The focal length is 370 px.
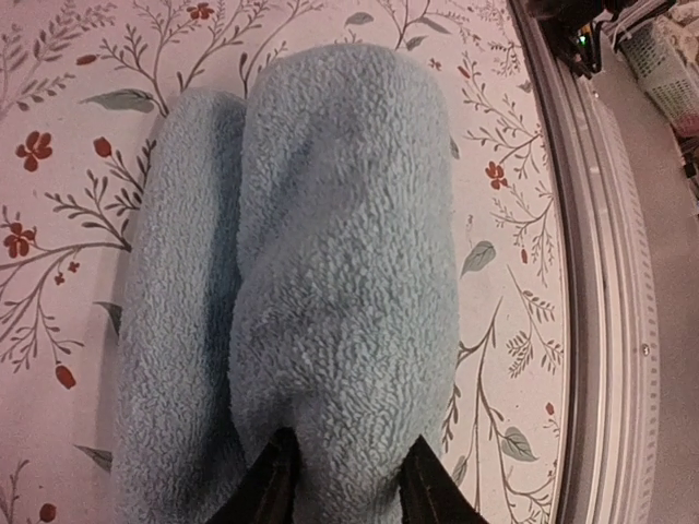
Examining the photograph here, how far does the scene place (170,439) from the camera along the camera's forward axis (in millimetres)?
86

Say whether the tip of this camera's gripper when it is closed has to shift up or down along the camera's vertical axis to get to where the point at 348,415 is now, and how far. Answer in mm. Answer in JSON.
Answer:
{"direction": "up", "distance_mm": 19}

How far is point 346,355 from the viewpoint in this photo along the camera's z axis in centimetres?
7.6

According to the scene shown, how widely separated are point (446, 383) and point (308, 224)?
0.053 metres

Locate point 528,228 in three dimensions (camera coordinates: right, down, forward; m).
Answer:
(0.107, -0.016, 0.201)

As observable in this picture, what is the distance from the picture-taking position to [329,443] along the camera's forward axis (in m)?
0.072

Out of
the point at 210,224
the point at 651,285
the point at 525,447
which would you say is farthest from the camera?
the point at 651,285

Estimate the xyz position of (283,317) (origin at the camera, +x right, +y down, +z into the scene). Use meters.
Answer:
(-0.014, 0.014, 0.082)

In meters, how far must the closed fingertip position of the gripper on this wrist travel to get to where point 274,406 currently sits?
0.027

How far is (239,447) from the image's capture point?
101 millimetres

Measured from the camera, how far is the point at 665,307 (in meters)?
0.281

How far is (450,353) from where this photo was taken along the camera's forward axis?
9.1cm

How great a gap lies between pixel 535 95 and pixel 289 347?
0.289m

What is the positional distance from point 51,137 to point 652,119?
78.1 centimetres

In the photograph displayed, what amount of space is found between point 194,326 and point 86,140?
0.280ft

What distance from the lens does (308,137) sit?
9.9 centimetres

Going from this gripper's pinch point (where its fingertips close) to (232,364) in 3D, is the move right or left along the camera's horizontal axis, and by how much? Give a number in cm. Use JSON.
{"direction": "left", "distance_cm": 3.0}

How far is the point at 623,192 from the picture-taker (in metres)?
0.288

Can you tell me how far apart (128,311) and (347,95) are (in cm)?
8.9

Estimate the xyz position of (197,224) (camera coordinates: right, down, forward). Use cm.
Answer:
(-4.7, -1.0, 11.1)

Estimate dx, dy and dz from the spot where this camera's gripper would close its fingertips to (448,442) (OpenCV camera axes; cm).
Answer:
(4.3, 2.8, 4.8)

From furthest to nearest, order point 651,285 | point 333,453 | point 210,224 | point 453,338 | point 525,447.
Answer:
point 651,285 > point 525,447 > point 210,224 > point 453,338 > point 333,453

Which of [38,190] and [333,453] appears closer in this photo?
[333,453]

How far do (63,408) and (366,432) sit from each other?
0.317 ft

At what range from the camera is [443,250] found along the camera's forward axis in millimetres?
93

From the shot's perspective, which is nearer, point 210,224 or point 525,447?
point 210,224
